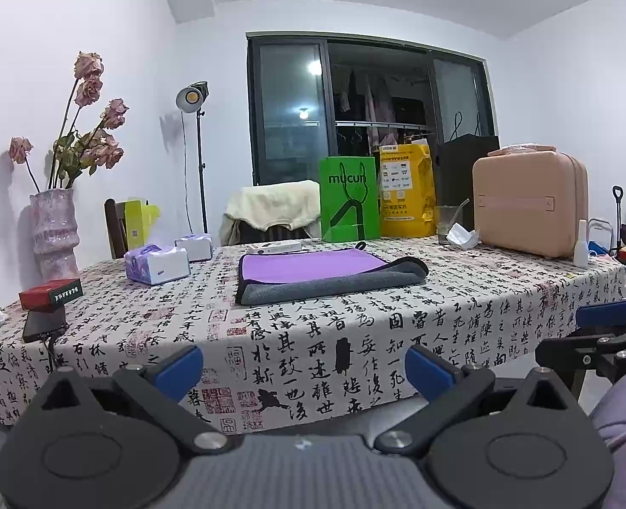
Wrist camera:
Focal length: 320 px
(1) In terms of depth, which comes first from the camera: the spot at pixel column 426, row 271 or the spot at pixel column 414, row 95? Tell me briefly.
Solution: Should be the spot at pixel column 426, row 271.
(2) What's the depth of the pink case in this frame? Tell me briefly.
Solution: Depth: 23.5 inches.
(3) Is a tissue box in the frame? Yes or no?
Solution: yes
